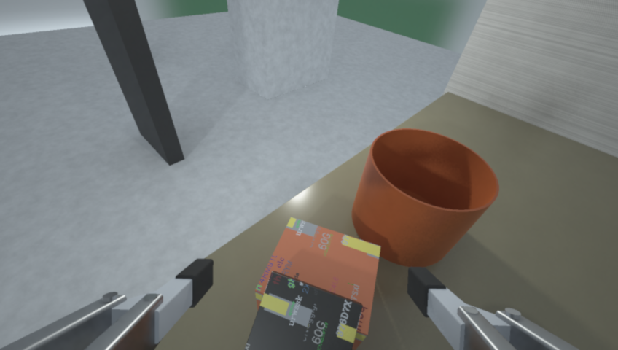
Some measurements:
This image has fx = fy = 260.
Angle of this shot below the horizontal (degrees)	43
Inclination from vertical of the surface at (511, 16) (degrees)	0
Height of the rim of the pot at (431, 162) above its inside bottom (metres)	0.126
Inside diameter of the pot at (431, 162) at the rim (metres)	0.158
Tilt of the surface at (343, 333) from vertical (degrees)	59
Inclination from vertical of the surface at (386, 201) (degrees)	0
